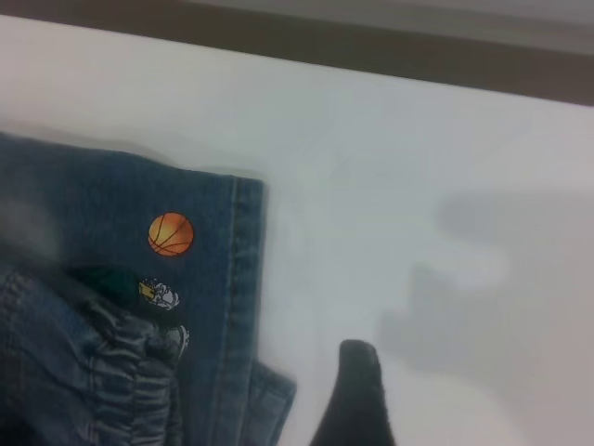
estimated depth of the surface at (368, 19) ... 0.398 m
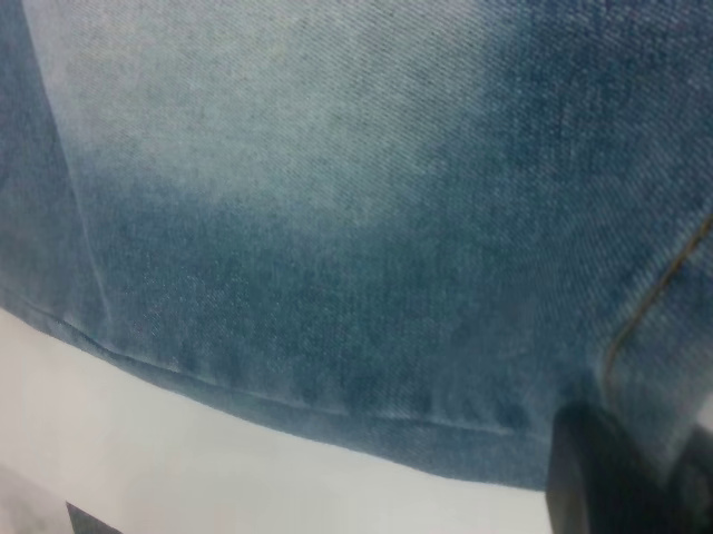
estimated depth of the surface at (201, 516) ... 0.264 m
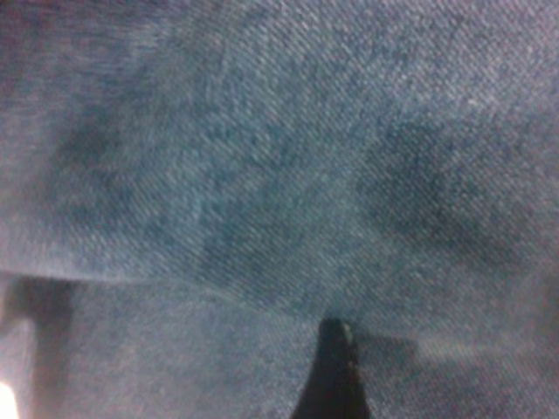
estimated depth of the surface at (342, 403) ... 0.088 m
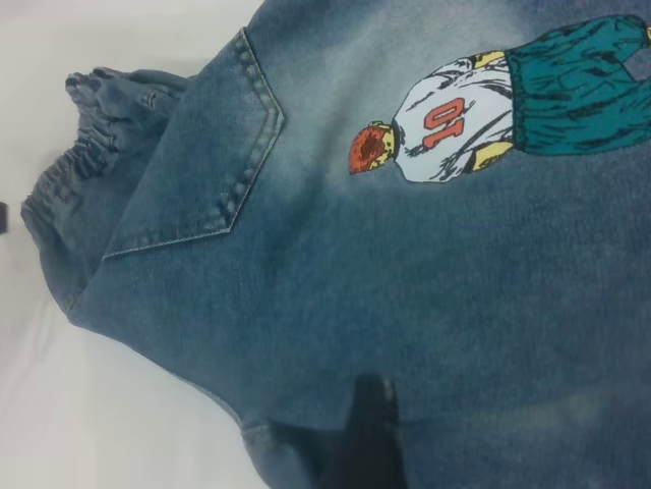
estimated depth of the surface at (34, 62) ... 0.576 m
